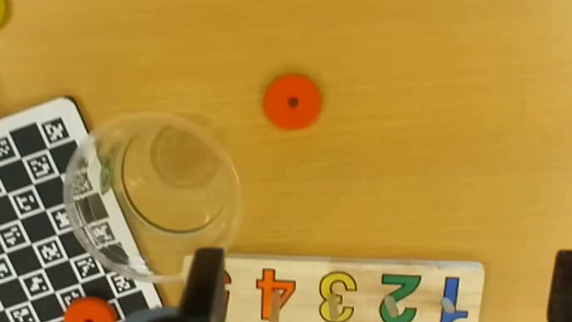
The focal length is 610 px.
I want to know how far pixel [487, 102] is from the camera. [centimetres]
41.9 cm.

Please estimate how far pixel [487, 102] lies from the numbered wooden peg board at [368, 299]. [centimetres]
16.1 cm.

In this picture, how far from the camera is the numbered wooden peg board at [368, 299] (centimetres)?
44.0 cm.

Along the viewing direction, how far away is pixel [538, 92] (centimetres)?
41.7 cm.

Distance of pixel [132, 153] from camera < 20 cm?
No.

